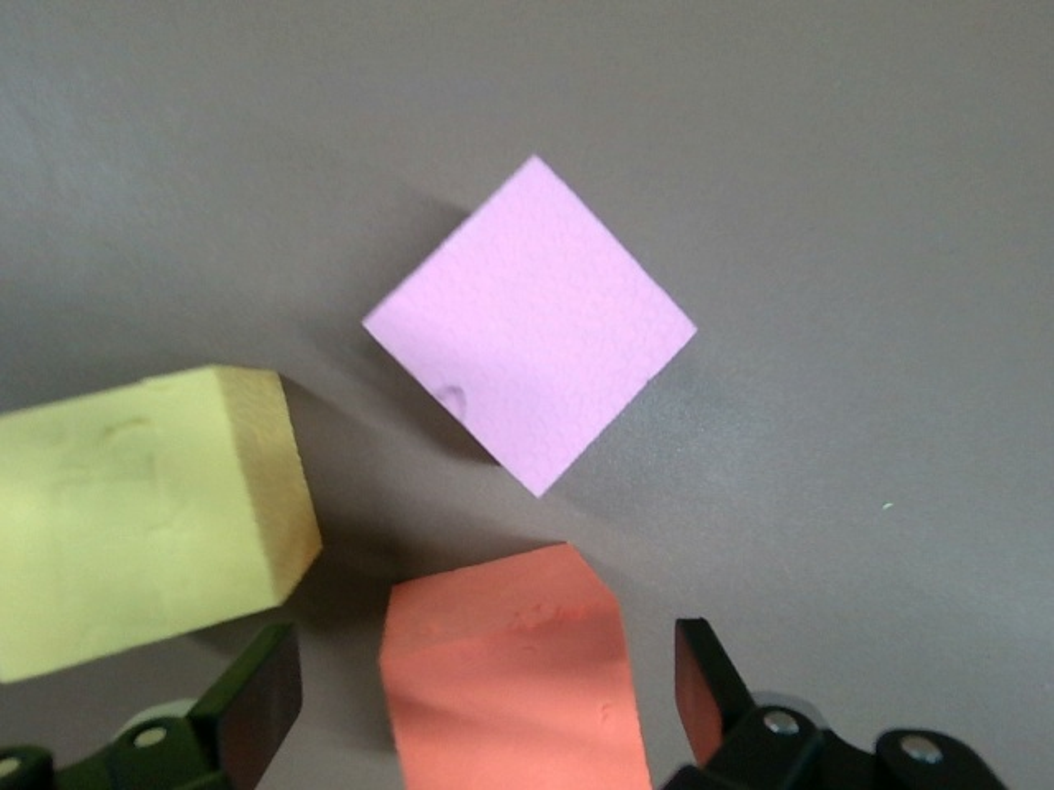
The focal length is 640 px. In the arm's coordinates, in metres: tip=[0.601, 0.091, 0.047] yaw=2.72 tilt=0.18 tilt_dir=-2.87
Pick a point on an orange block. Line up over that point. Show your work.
Orange block: pixel (508, 673)
Spot straight below the gripper: (488, 629)
Offset right in the picture ≈ 0.005 m
Offset up in the picture ≈ -0.011 m
Picture right, in the arm's axes = (cos(yaw), sin(yaw)) = (cos(2.72), sin(2.72)) = (-0.912, 0.409)
Picture up, in the arm's axes = (-sin(yaw), cos(yaw)) = (-0.409, -0.912)
Move = offset right × picture right + offset up × picture up = 0.005 × (-0.912, 0.409) + (-0.011) × (-0.409, -0.912) = (0.000, 0.012) m
Goal = tip + move = (0.601, 0.091) + (0.000, 0.012) = (0.601, 0.103) m
Length of the move = √(0.000² + 0.012²) = 0.012 m
Already lined up (within 0.02 m)? 0.012 < 0.02, so yes
